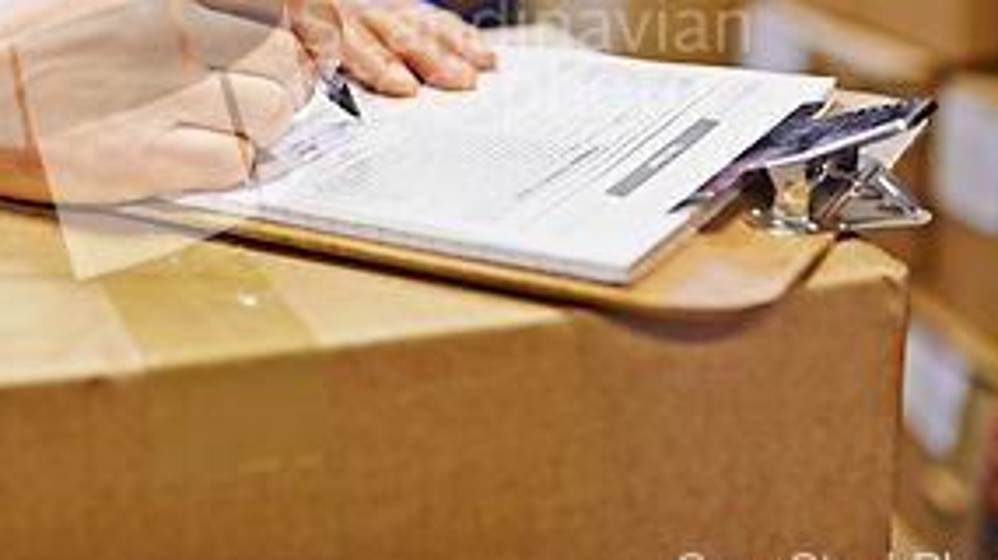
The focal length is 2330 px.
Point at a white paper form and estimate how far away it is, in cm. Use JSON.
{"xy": [527, 162], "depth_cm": 82.1}
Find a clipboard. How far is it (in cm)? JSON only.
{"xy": [702, 253], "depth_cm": 76.6}
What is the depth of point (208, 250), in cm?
78.7
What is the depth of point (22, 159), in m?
0.82
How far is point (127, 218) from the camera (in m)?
0.81
